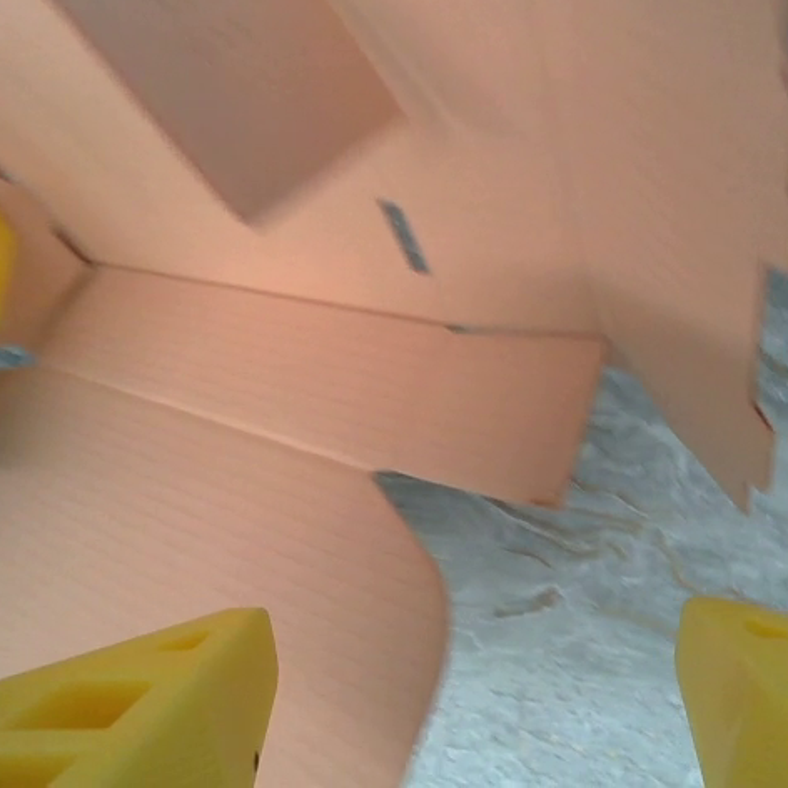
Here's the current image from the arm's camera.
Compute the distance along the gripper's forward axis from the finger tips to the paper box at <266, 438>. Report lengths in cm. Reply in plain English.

The remaining forward travel before the fingers are even with the paper box at <266, 438> is 7.2 cm.

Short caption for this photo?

Open cardboard box on marbled surface

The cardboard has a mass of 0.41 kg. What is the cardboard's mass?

The cardboard's mass is 0.41 kg.

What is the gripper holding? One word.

Nothing

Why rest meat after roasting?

To help it keep its juices

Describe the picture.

A partly unfolded cardboard box with a slot and open flaps sits on a grey-blue marbled surface, with yellow gripper fingers at the lower edges.

